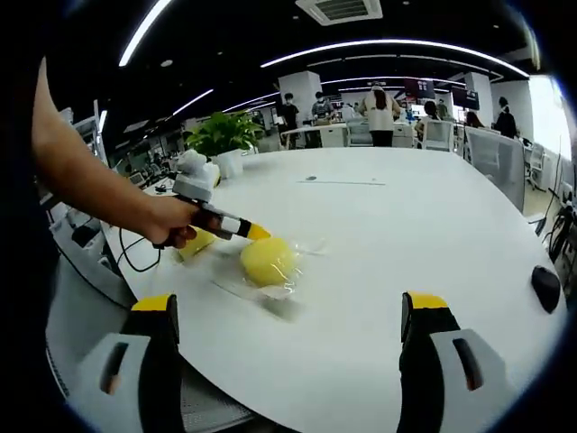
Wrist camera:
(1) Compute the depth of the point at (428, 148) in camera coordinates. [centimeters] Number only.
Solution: 187.4
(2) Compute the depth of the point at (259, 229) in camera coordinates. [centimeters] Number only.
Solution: 31.7
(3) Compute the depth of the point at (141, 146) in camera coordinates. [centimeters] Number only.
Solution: 439.6
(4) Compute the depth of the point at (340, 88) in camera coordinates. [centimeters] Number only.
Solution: 507.7
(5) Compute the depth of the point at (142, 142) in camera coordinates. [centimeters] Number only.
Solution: 442.4
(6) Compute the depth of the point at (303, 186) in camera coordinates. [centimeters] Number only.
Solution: 59.8
